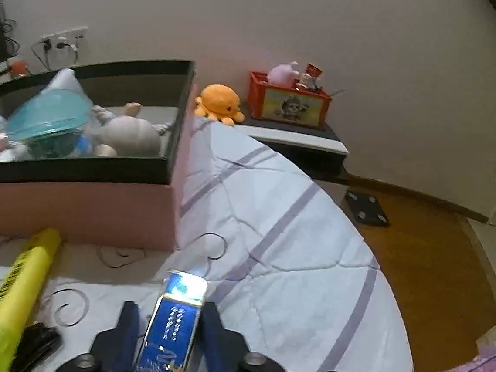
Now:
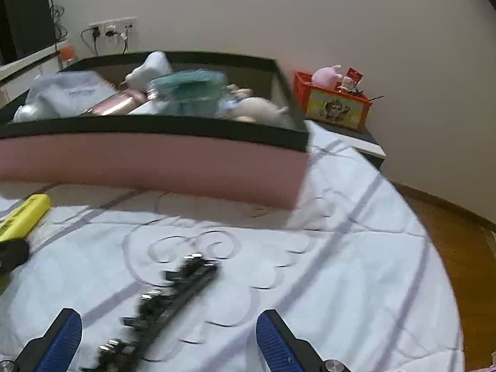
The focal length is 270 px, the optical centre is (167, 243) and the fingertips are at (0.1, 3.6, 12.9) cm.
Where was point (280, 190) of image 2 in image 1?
[148, 231]
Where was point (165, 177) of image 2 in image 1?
[32, 223]
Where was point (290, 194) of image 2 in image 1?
[162, 235]
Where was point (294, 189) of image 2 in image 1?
[166, 228]
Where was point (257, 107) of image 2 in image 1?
[121, 132]
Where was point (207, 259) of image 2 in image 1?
[50, 327]
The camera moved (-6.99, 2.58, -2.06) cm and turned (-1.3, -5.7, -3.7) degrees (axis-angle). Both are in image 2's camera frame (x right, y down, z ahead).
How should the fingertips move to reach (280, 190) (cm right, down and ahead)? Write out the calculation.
Match in image 1: (148, 231)
Lens distortion: too large to triangulate
Depth ≈ 16.2 cm
Right of the camera ≈ 7.4 cm
Down from the camera ≈ -3.4 cm
From the fingertips = (right, down, depth) − fingertips = (7.4, -3.4, 16.2) − (0.1, 3.6, 12.9) = (7.3, -7.0, 3.3) cm
Would the fingertips close on that exact spot? no
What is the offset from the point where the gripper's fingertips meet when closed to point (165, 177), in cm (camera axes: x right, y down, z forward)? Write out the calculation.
Match in image 1: (32, 223)
Lens distortion: too large to triangulate
Depth ≈ 17.9 cm
Right of the camera = (x − centre x) × depth ÷ focal length = (165 − 167) × 17.9 ÷ 270 = -0.1 cm
Down from the camera = (y − centre y) × depth ÷ focal length = (177 − 243) × 17.9 ÷ 270 = -4.4 cm
From the fingertips = (right, down, depth) − fingertips = (-0.1, -4.4, 17.9) − (0.1, 3.6, 12.9) = (-0.2, -8.0, 5.0) cm
Would the fingertips close on that exact spot? no
